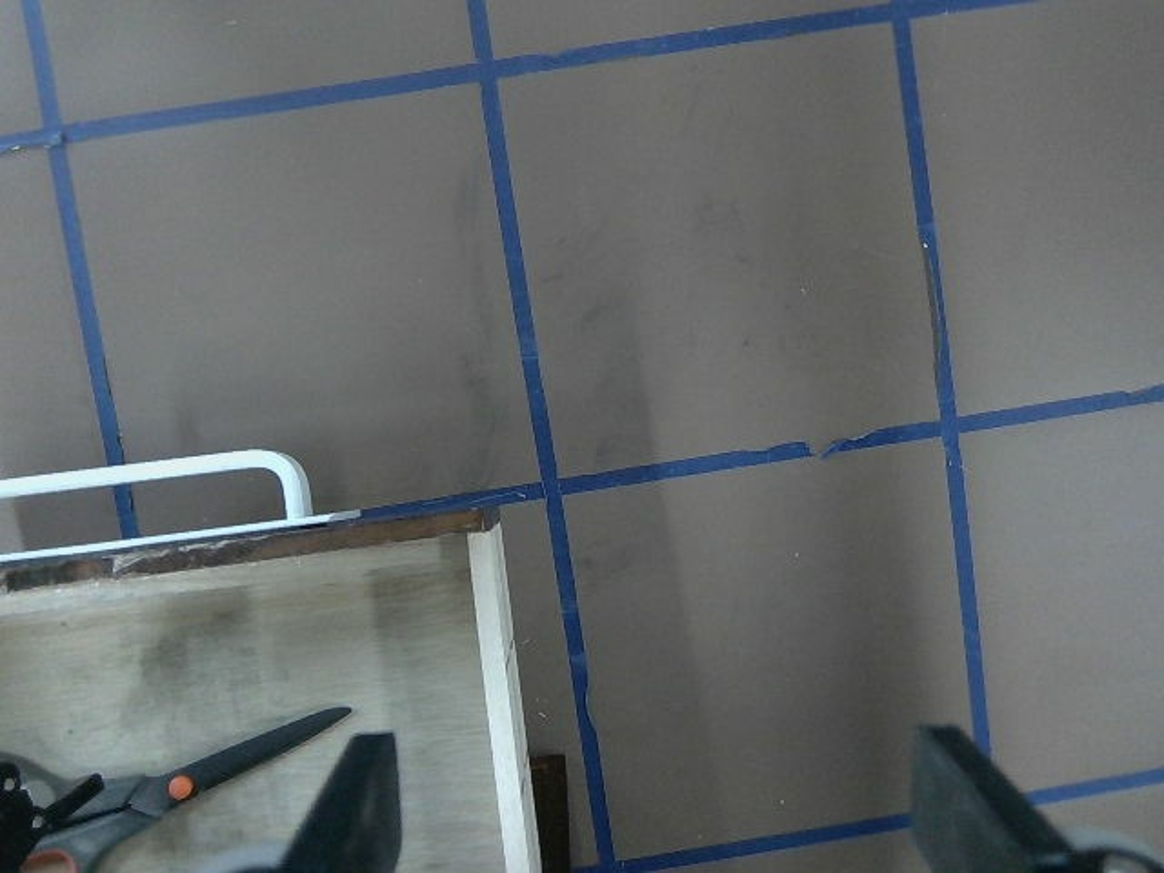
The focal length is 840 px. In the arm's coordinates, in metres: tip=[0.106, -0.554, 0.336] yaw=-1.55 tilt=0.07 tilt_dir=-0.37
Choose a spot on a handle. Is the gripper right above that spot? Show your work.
Handle: pixel (251, 459)
Going straight down, the gripper lands at: (594, 516)
Error right in the image ≈ -0.145 m
Error up in the image ≈ 0.046 m
Image right, in the arm's axes = (cos(yaw), sin(yaw)) = (cos(-1.55), sin(-1.55)) = (0.021, -1.000)
Image up, in the arm's axes = (-sin(yaw), cos(yaw)) = (1.000, 0.021)
Move = error right · image right + error up · image up = -0.145 · (0.021, -1.000) + 0.046 · (1.000, 0.021) = (0.043, 0.146) m
New position = tip + move = (0.106, -0.554) + (0.043, 0.146) = (0.149, -0.408) m
Length of the move = √(0.043² + 0.146²) = 0.152 m
Lined up (within 0.02 m)? 0.152 ≥ 0.02, so no
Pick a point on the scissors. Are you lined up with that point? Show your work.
Scissors: pixel (128, 804)
Going straight down, the gripper lands at: (594, 516)
Error right in the image ≈ -0.208 m
Error up in the image ≈ -0.104 m
Image right, in the arm's axes = (cos(yaw), sin(yaw)) = (cos(-1.55), sin(-1.55)) = (0.021, -1.000)
Image up, in the arm's axes = (-sin(yaw), cos(yaw)) = (1.000, 0.021)
Move = error right · image right + error up · image up = -0.208 · (0.021, -1.000) + (-0.104) · (1.000, 0.021) = (-0.108, 0.206) m
New position = tip + move = (0.106, -0.554) + (-0.108, 0.206) = (-0.002, -0.348) m
Length of the move = √((-0.108)² + 0.206²) = 0.233 m
Lined up (within 0.02 m)? 0.233 ≥ 0.02, so no
